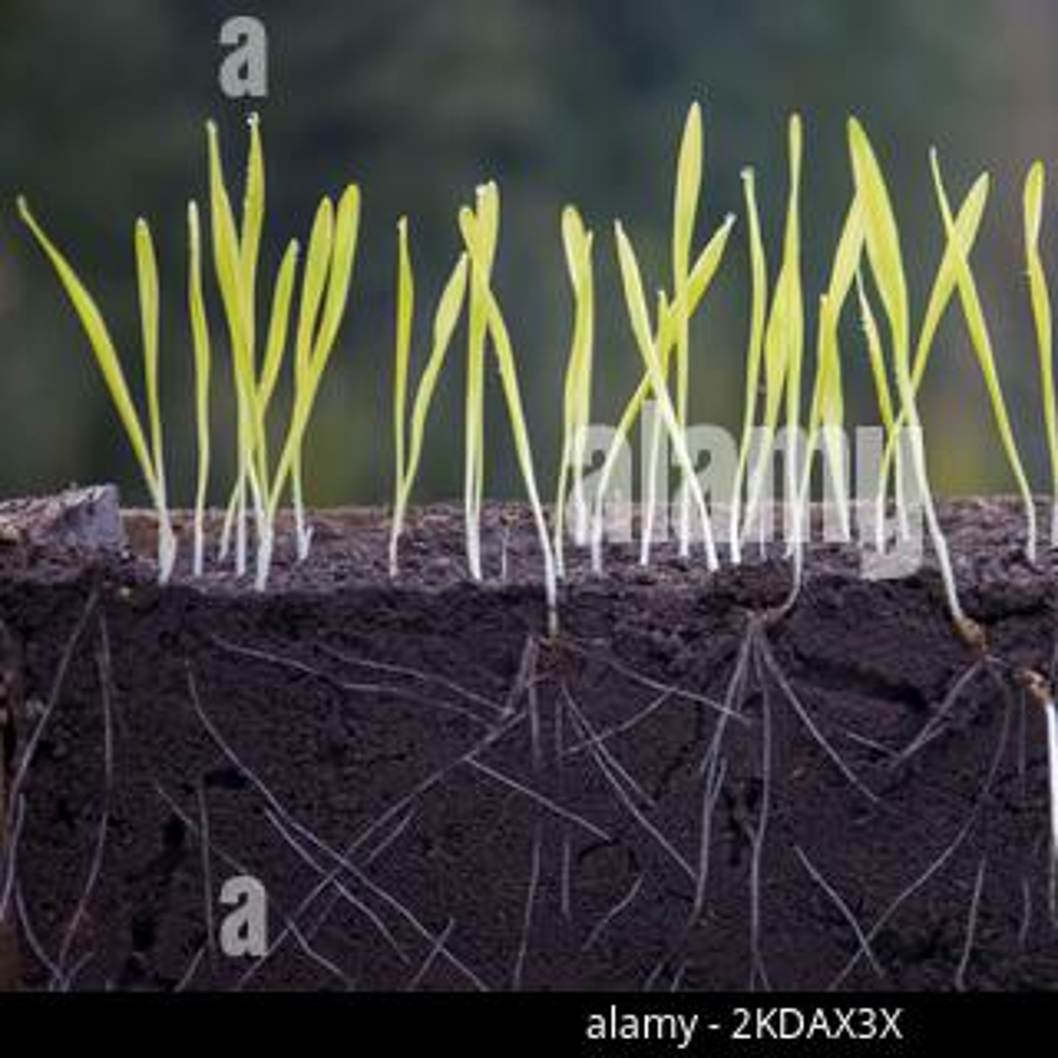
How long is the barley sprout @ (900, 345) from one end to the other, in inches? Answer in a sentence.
That's around 4.5in.
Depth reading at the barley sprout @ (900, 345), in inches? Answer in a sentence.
It's 24.7in away.
